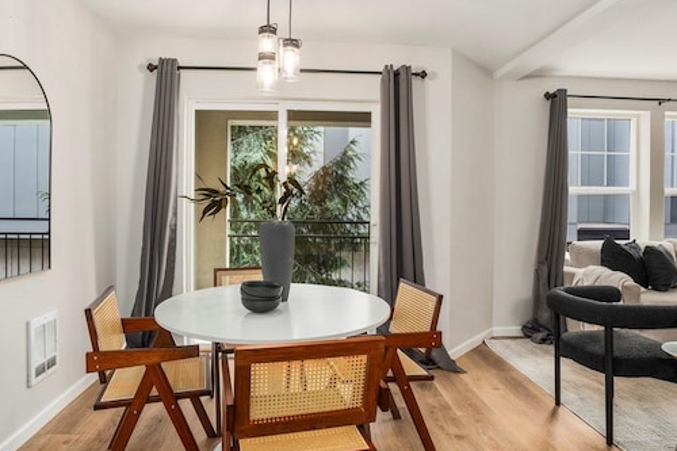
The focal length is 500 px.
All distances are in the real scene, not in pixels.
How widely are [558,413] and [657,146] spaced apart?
332 cm

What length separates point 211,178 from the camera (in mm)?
3912

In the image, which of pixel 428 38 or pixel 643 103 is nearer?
pixel 428 38

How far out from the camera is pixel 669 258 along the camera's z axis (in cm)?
411

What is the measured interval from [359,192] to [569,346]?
1873 mm

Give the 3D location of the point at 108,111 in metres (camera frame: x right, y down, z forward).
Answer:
(-1.62, -0.81, 3.47)

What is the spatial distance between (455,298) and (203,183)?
2.19m

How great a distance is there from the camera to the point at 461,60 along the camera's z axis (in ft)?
13.2

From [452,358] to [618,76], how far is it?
10.2 ft

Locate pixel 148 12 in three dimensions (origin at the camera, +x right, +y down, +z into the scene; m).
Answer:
(-1.24, -1.38, 3.17)

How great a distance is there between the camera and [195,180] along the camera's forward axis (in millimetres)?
3892

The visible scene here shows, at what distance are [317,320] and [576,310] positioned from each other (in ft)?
4.54

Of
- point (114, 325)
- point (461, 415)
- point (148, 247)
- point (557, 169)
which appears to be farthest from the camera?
point (557, 169)

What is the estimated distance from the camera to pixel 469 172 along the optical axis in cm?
416

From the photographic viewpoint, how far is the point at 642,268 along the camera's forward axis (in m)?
4.05

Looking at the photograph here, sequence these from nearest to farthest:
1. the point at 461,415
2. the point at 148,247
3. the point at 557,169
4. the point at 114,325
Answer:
the point at 114,325 < the point at 461,415 < the point at 148,247 < the point at 557,169

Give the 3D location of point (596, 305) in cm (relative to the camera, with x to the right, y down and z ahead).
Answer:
(125, 38, 249)

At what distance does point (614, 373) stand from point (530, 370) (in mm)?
1218

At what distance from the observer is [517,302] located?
4.66 metres

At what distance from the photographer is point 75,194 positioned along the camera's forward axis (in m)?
2.98

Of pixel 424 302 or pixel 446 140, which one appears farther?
pixel 446 140

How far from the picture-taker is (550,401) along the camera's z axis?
10.1 ft
